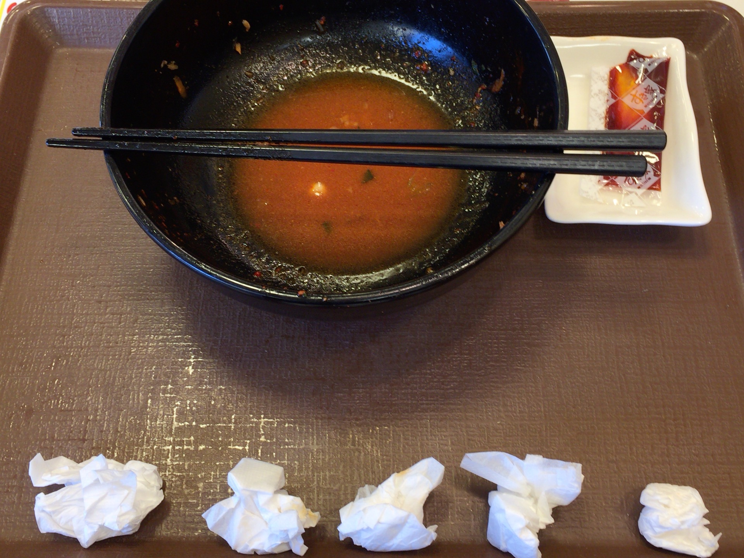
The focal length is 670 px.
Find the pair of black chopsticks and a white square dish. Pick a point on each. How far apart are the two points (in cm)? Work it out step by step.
Pair of black chopsticks: pixel (332, 146), depth ≈ 25.5 cm
White square dish: pixel (677, 129), depth ≈ 30.1 cm
Difference in the image plane ≈ 15.4 cm
Depth difference = 30.1 - 25.5 = 4.6 cm
Straight-line distance = sqrt(difference in the image plane^2 + depth difference^2) = sqrt(15.4^2 + 4.6^2) = 16.1 cm
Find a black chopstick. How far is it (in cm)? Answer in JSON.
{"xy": [390, 155], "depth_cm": 24.7}
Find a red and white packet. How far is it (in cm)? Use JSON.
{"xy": [629, 111], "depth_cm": 30.9}
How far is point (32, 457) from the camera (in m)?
0.258
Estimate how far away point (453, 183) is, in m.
0.300
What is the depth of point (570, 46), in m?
0.316
